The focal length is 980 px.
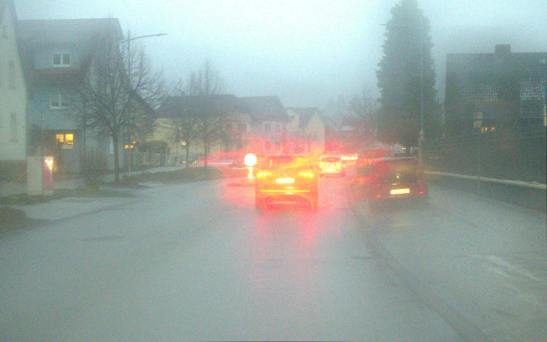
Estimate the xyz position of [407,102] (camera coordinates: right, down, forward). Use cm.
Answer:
(830, -397, 5959)

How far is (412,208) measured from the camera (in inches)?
1041

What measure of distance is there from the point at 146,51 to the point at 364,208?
25553 mm

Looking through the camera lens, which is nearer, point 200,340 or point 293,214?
point 200,340

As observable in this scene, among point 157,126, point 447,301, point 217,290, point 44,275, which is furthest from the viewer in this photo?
point 157,126

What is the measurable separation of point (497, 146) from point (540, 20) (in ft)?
34.9

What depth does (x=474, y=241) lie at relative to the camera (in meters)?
18.1

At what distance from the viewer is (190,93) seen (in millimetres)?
70280

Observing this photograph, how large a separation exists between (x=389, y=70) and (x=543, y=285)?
164 ft

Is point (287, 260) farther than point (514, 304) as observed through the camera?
Yes

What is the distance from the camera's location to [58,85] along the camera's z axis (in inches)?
2540

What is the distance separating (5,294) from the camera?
10.8 metres

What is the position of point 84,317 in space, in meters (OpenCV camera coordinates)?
(-1.79, 1.42, 9.32)

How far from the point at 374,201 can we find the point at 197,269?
45.4 feet

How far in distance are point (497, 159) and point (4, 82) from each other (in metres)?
28.0

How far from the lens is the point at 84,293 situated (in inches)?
429

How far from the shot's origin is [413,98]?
59373mm

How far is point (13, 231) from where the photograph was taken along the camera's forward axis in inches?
817

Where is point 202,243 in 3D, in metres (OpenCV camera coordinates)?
(-1.26, 1.36, 17.68)

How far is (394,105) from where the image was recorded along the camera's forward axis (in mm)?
60016

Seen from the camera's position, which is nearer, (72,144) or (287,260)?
(287,260)

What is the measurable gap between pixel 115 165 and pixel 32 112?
1871 centimetres

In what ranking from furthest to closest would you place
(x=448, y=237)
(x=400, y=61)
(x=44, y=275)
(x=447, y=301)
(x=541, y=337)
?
(x=400, y=61)
(x=448, y=237)
(x=44, y=275)
(x=447, y=301)
(x=541, y=337)
